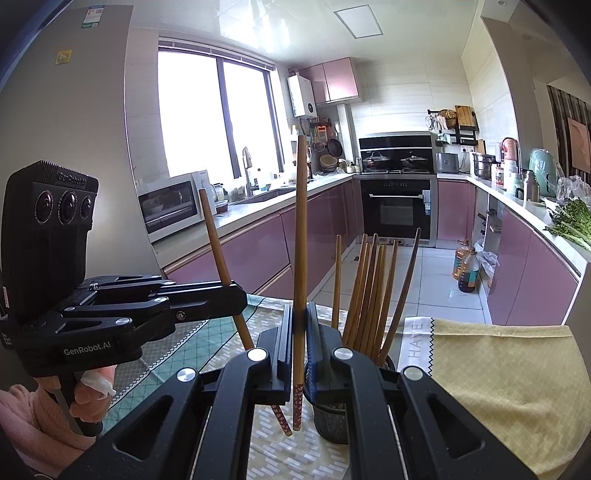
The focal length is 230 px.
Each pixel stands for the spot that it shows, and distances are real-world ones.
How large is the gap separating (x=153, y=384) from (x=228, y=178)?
1707 millimetres

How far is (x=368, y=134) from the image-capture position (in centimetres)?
232.4

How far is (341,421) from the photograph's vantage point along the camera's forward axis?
6.15 inches

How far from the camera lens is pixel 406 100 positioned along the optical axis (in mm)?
1978

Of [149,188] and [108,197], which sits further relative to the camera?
[149,188]

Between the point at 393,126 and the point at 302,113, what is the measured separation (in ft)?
3.616

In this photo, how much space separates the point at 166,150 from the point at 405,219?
87.27 inches

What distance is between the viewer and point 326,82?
2091 millimetres

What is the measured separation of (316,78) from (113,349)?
9.857 feet

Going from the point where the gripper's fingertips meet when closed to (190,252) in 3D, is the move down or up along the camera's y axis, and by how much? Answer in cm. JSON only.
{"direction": "up", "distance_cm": 4.6}

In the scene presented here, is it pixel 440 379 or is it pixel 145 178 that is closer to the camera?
pixel 440 379

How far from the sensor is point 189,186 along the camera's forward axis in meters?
0.904

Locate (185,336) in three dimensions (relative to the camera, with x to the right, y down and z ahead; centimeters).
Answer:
(-22.0, 16.2, 39.3)

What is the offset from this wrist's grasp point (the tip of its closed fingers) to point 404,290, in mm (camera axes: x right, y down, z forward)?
(98, -5, 60)

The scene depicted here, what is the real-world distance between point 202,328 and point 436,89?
10.026 ft

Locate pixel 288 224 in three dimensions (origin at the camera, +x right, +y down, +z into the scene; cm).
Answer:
(-4.6, -17.5, 128.7)

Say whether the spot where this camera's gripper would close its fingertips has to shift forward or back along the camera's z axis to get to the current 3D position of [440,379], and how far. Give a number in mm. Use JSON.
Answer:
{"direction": "forward", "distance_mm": 93}

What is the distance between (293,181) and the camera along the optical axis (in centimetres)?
207.7

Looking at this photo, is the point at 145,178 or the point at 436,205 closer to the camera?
the point at 145,178

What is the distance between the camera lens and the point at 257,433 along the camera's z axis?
0.682 feet

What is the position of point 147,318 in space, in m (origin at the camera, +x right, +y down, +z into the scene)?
(-0.069, 0.029, 0.086)

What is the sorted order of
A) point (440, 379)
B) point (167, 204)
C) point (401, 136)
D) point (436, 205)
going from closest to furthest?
point (440, 379) < point (167, 204) < point (436, 205) < point (401, 136)

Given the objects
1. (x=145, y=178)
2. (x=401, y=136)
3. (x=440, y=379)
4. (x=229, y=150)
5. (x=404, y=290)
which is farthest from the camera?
(x=401, y=136)

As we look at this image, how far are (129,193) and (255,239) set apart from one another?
0.642m

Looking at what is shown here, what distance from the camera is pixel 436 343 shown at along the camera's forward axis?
0.909 feet

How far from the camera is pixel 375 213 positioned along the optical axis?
227.8 cm

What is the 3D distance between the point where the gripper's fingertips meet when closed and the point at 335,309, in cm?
9.4
